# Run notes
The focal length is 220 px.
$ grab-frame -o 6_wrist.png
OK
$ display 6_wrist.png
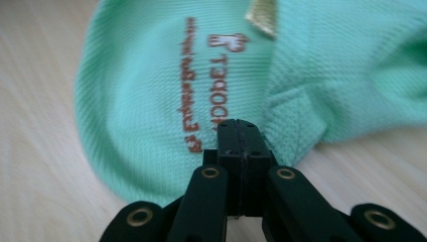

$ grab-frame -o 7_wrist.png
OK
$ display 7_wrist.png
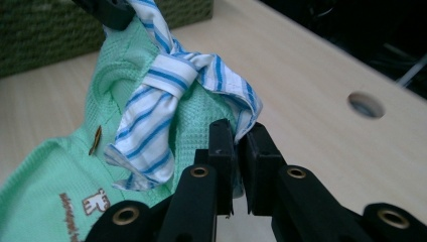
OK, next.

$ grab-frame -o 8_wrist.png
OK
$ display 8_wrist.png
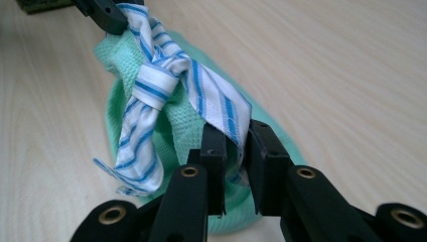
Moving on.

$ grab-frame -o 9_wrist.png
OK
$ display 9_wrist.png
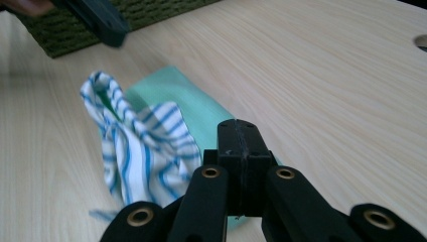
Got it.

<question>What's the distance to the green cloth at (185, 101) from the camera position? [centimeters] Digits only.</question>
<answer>23.2</answer>
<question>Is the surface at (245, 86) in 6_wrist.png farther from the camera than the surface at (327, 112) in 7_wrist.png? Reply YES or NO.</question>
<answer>NO</answer>
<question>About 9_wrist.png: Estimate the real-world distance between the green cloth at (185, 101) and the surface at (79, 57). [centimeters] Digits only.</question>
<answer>20.0</answer>
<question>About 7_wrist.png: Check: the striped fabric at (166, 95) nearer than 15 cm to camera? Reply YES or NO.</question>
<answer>YES</answer>
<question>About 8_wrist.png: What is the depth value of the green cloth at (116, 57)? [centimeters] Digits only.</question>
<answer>12.0</answer>
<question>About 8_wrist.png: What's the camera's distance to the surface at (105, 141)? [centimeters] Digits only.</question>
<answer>17.2</answer>
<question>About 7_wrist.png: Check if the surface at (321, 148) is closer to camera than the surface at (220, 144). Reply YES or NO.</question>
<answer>NO</answer>
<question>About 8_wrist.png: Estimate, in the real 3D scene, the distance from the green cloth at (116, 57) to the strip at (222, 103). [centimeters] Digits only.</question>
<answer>7.0</answer>
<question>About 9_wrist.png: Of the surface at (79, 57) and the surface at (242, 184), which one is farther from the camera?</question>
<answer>surface at (79, 57)</answer>
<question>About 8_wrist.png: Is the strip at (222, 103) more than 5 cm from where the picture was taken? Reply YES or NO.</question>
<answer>YES</answer>
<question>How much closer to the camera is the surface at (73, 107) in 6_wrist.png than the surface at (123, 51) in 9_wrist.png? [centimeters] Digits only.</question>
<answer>18.8</answer>
